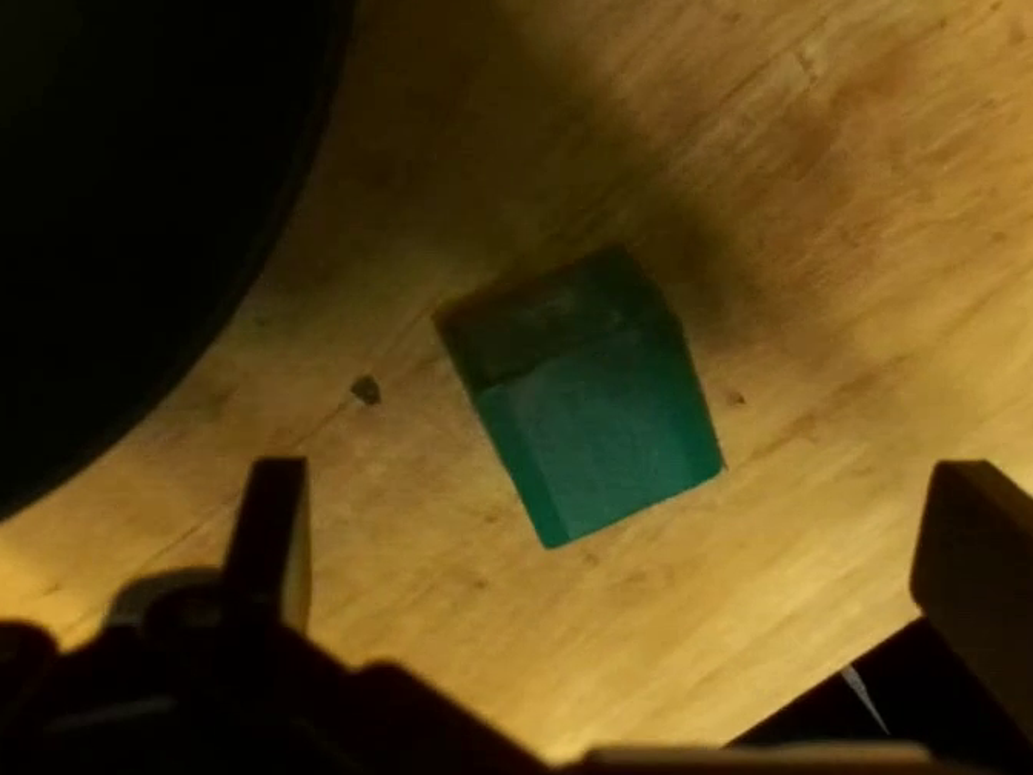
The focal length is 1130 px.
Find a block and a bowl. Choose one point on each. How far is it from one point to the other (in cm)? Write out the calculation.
Block: at (606, 405), depth ≈ 20.1 cm
Bowl: at (45, 272), depth ≈ 17.2 cm
Gap in the image plane ≈ 9.2 cm
Depth gap = 20.1 - 17.2 = 2.9 cm
Total distance = sqrt(gap in the image plane^2 + depth gap^2) = sqrt(9.2^2 + 2.9^2) = 9.6 cm
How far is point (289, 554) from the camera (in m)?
0.13
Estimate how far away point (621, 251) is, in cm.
21.1
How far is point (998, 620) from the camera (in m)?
0.14
